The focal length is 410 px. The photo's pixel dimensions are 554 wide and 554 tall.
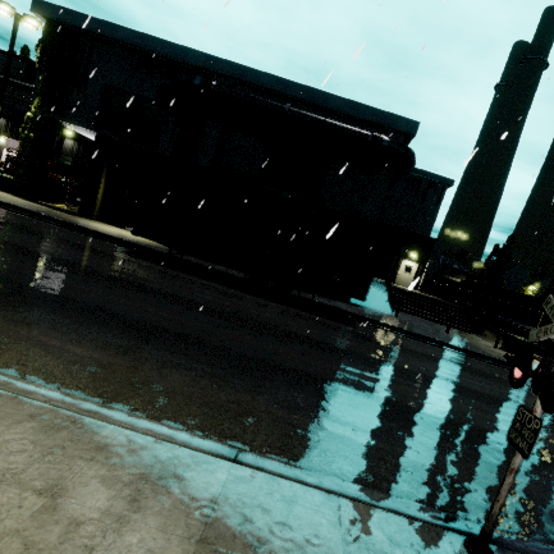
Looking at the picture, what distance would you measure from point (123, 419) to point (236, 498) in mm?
1693

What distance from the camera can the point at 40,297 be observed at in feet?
30.5

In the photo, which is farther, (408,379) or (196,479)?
(408,379)

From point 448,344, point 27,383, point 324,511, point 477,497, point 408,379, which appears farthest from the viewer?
point 448,344

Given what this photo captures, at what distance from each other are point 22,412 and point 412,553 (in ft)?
13.9

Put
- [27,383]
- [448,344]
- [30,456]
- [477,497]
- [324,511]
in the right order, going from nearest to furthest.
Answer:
[30,456], [324,511], [27,383], [477,497], [448,344]

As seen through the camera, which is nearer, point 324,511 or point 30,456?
point 30,456

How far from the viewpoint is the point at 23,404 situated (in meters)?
4.59

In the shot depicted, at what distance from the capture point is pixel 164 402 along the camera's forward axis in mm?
6063

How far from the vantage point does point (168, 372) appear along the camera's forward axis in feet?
23.5

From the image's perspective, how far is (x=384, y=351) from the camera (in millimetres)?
14356

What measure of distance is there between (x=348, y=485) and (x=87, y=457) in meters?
2.82

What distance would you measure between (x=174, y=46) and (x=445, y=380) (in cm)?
2215

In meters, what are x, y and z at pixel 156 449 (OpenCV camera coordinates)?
(-1.27, 1.87, 4.39)

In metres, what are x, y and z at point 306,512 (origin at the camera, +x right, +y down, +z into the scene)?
(0.31, 2.39, 3.97)

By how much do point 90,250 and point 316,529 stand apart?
51.5ft

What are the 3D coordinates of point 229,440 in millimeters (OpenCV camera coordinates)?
(-624, 2238, 5469)

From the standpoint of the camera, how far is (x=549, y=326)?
399 cm

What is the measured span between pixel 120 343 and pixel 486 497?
681 cm

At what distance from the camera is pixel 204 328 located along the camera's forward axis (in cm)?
1059

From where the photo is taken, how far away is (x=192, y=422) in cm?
568

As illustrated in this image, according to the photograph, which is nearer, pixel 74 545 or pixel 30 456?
pixel 74 545

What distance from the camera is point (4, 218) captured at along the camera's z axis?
60.7 ft
